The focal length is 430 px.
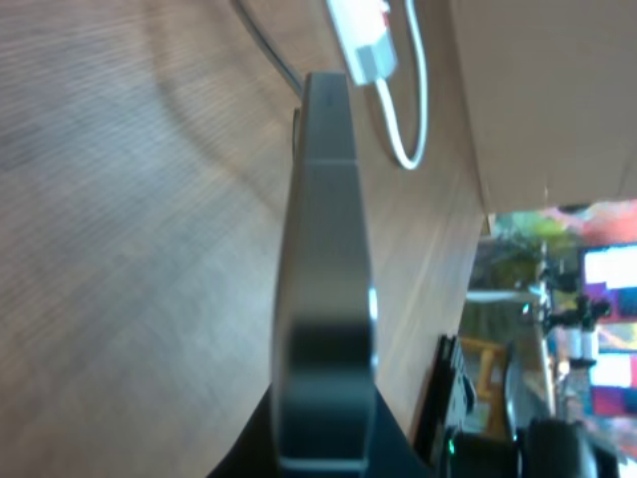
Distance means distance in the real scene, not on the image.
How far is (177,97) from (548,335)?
2.10 metres

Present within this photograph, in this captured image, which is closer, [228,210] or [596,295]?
[228,210]

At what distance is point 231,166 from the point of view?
22.3 cm

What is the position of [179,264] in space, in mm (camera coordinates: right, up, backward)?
(-61, -11, -191)

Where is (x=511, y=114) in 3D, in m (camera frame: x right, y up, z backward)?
(0.326, 0.209, -0.721)

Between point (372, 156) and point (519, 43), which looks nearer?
point (372, 156)

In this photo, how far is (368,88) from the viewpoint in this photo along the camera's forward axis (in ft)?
1.23

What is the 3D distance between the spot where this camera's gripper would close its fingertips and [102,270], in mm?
105

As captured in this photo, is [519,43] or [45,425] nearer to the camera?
[45,425]

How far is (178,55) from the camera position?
0.20 m

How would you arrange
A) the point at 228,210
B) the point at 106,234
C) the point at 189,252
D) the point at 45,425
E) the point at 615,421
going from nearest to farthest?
the point at 45,425, the point at 106,234, the point at 189,252, the point at 228,210, the point at 615,421

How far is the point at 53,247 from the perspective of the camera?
146 mm

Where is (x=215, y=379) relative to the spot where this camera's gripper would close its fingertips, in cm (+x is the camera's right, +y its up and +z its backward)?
(-4.9, -3.3, -11.0)

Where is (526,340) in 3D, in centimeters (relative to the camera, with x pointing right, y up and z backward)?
(93.8, -45.9, -192.8)

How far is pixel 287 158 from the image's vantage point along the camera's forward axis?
0.869ft

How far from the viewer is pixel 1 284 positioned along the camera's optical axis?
13.2 cm

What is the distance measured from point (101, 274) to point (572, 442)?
0.41 m

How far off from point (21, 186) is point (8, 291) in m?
0.03

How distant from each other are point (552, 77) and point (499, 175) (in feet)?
0.62

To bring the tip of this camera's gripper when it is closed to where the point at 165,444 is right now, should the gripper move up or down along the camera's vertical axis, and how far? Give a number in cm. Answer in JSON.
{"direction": "down", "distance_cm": 5.2}

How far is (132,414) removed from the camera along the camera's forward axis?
167 mm

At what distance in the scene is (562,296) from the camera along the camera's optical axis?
6.525ft

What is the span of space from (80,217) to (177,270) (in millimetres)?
48

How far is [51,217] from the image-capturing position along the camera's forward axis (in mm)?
145

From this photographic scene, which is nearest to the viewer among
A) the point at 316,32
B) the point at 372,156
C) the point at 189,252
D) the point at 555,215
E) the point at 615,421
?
the point at 189,252

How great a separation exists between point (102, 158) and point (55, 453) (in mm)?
104

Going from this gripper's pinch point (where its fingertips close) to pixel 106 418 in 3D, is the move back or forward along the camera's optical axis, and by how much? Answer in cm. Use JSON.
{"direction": "forward", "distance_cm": 6.3}
